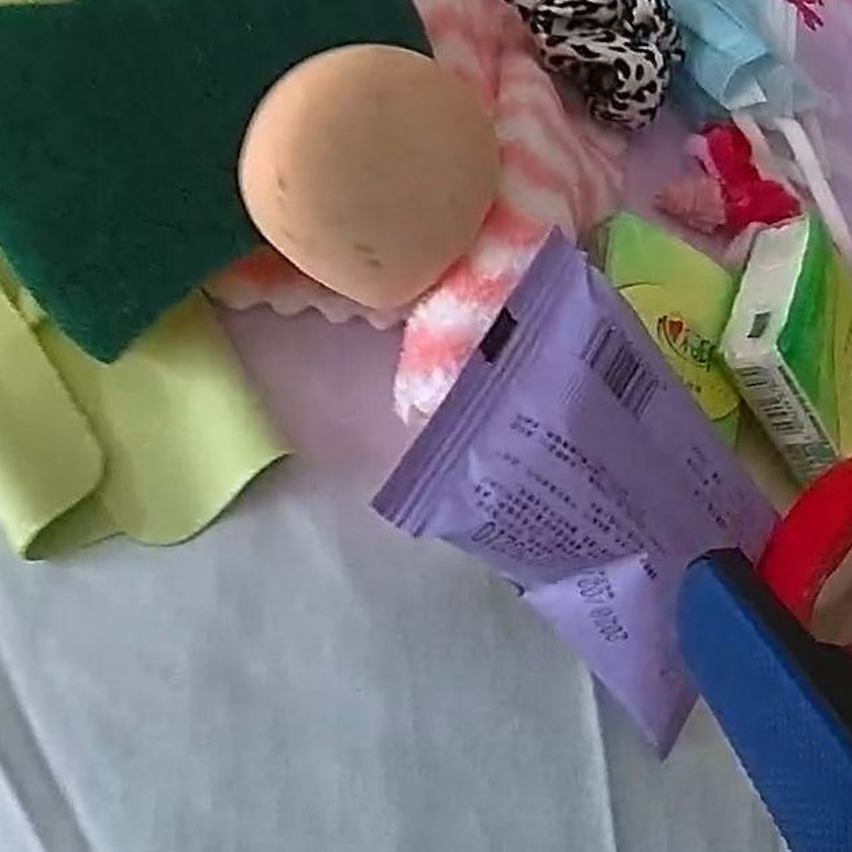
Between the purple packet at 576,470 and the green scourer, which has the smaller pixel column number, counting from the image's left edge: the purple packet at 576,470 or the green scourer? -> the green scourer
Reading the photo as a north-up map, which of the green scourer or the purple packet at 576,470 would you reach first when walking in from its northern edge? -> the green scourer
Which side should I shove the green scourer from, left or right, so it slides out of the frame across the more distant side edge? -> left
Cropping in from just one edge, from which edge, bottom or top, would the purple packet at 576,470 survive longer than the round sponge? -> top
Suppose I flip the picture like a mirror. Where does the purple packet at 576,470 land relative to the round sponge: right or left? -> left
